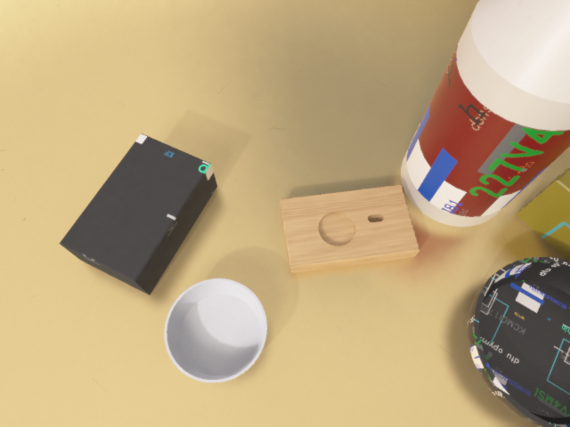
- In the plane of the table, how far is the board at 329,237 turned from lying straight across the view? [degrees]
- Approx. 8°.
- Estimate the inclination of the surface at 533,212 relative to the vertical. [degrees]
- Approx. 0°.
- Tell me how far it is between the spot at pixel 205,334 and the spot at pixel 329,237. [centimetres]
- Approx. 9 cm.
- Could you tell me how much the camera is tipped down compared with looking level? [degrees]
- Approx. 65°.
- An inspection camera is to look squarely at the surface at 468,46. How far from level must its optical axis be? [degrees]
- Approx. 0°.
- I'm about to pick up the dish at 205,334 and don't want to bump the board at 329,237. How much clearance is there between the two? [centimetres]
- Approx. 3 cm.
